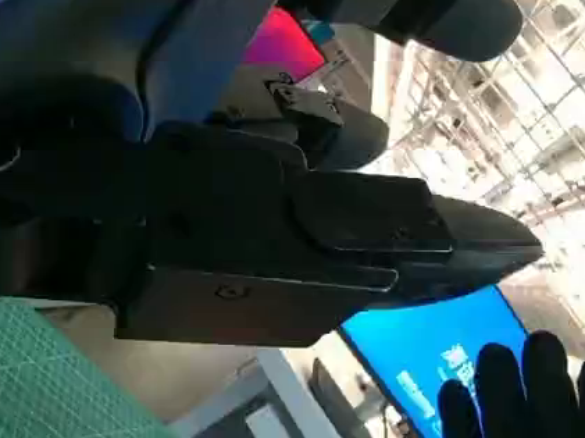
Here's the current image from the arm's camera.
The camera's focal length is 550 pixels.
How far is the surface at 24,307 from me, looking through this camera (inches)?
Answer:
Depth: 17.7 inches.
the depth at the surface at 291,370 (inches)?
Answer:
It's roughly 44.1 inches from the lens.
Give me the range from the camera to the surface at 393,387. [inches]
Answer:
45.4 inches.
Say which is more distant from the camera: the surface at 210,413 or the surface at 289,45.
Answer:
I think the surface at 289,45.
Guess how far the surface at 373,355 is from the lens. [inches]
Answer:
Maybe 45.2 inches.
